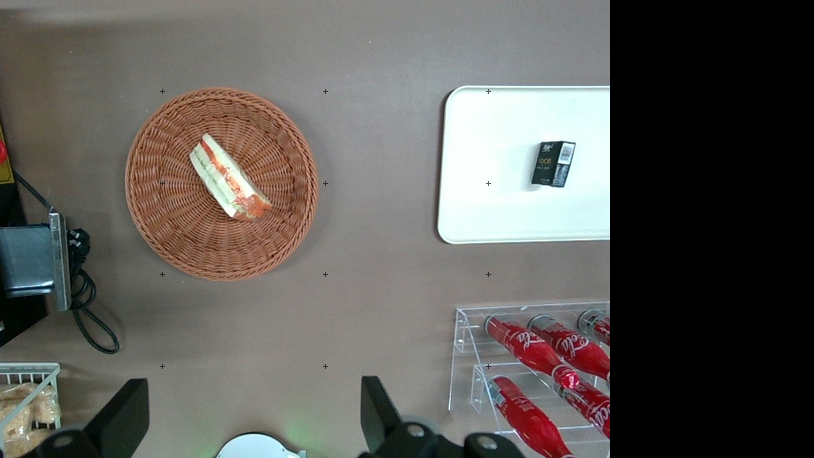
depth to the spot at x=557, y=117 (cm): 63
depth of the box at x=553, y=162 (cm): 60
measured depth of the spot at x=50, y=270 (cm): 57
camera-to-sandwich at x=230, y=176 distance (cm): 51
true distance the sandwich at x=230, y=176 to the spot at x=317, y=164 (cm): 17
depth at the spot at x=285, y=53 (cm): 58
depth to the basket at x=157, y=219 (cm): 59
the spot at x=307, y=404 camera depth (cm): 71
